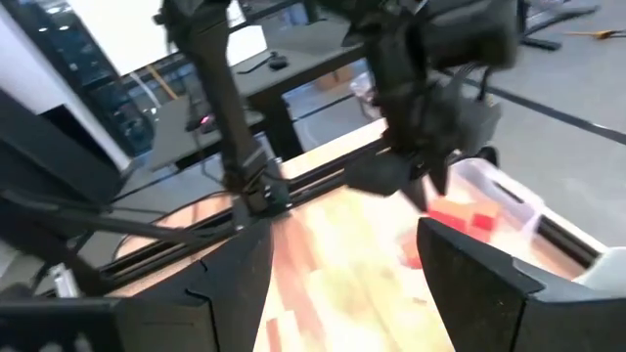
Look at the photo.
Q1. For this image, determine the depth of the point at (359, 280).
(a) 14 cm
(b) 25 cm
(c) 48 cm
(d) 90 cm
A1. c

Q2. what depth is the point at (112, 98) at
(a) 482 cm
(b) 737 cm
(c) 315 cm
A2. c

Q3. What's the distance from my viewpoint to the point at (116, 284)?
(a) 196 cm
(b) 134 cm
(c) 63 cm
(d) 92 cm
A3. c

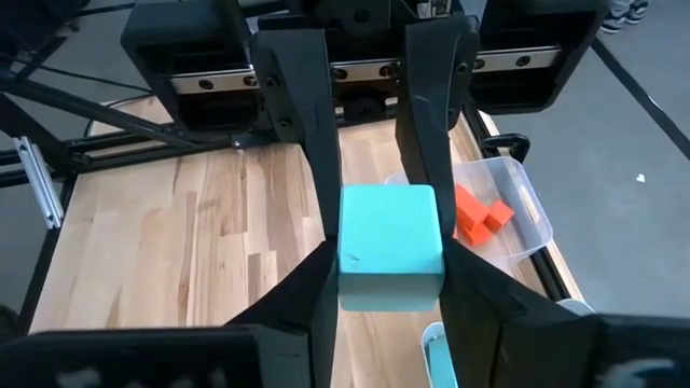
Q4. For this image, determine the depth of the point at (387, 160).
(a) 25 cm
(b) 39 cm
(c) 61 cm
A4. c

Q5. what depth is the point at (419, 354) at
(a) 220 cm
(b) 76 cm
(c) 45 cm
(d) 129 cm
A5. c

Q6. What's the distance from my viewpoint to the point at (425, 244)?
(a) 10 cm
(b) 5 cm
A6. a

